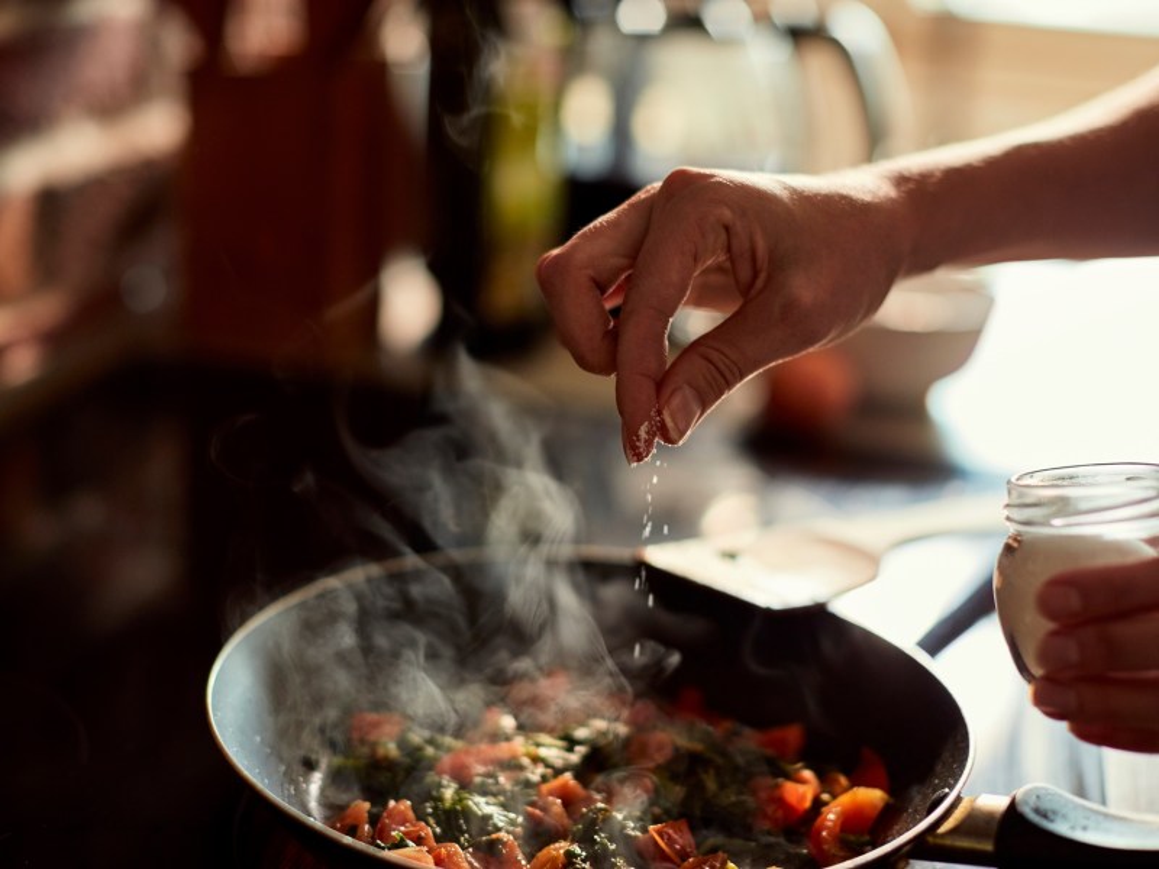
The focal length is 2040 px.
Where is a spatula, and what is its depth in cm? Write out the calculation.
Pixel: (816, 551)
Opposite edges: (645, 565), (1001, 516)
Apparent size = sqrt((1001 - 645)**2 + (565 - 516)**2) = 359 px
True size ~ 13.5 cm
Depth = focal length * true size / apparent size = 2040 * 13.5 / 359 = 76.7 cm
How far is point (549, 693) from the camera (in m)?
0.717
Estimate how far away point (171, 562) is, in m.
0.860
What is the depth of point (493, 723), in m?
0.699
